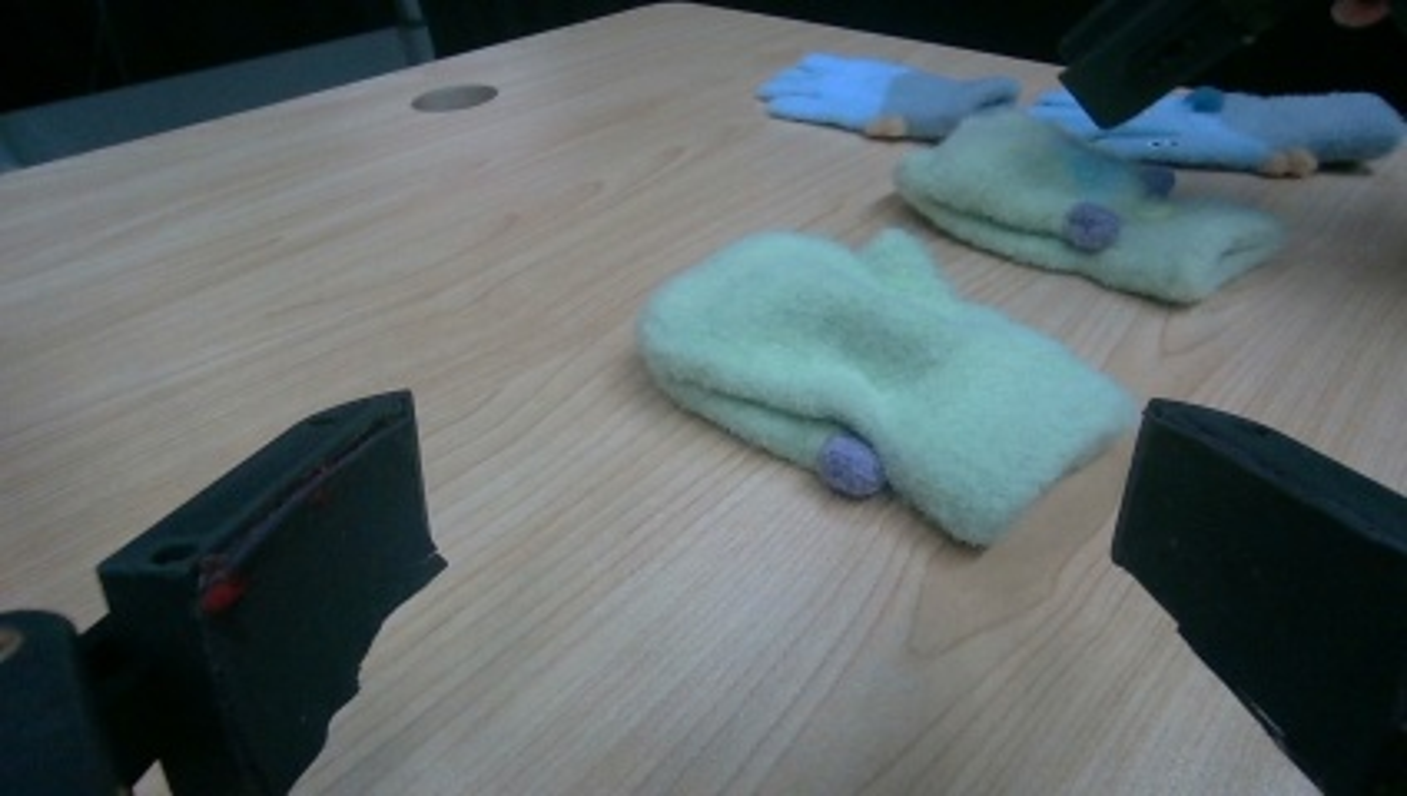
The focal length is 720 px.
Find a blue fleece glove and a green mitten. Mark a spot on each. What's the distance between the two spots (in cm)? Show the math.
Blue fleece glove: at (877, 97), depth ≈ 35.0 cm
Green mitten: at (814, 339), depth ≈ 17.9 cm
Gap in the image plane ≈ 14.4 cm
Depth gap = 35.0 − 17.9 = 17.1 cm
Total distance = √(gap in the image plane² + depth gap²) = √(14.4² + 17.1²) = 22.4 cm
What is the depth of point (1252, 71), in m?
0.424
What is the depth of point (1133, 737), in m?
0.124
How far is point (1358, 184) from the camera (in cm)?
27.7
